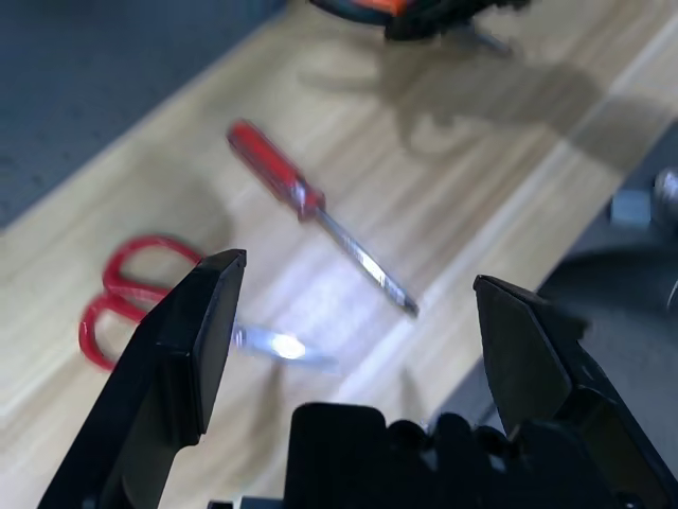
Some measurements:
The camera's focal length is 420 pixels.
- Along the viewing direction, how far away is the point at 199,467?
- 25.1 centimetres
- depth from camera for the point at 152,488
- 7.5 centimetres
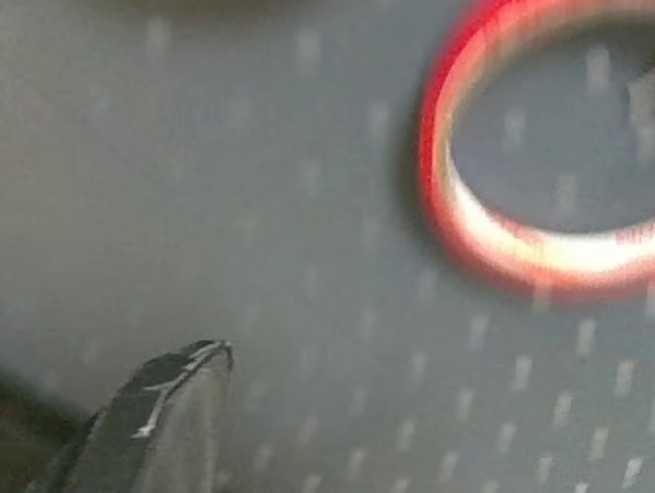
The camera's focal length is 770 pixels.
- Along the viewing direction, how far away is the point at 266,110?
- 20.3 centimetres
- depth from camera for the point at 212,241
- 22.8 centimetres
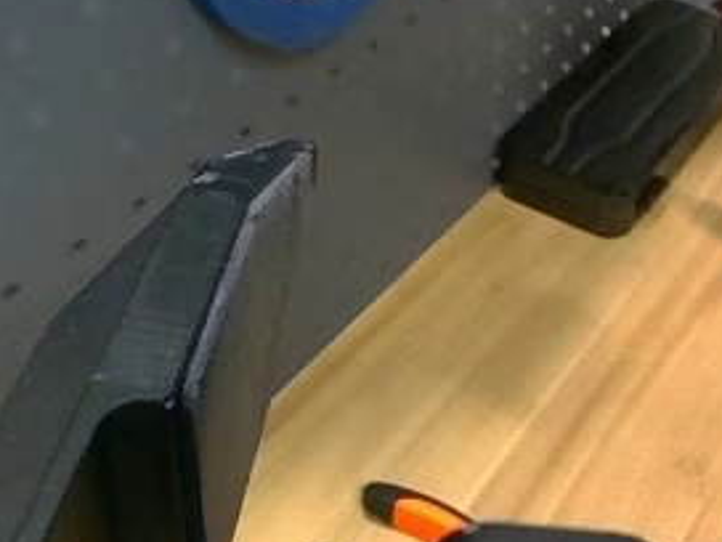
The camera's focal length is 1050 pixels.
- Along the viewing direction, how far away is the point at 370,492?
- 43.9 centimetres
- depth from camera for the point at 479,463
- 44.9 centimetres
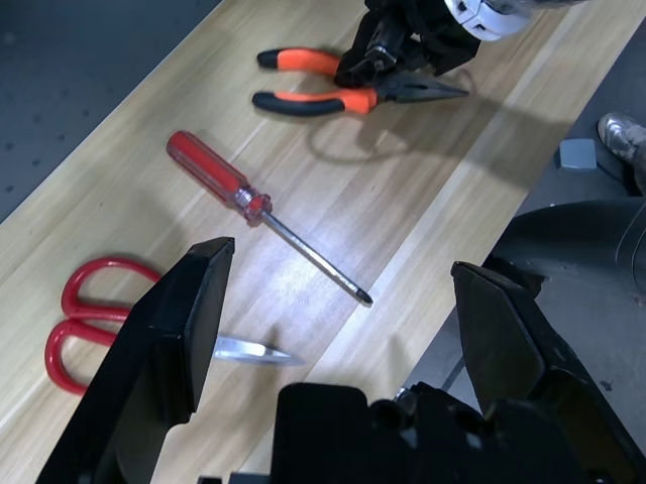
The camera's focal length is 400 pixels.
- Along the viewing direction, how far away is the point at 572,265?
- 43.5 centimetres
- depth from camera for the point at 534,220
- 49.9 centimetres
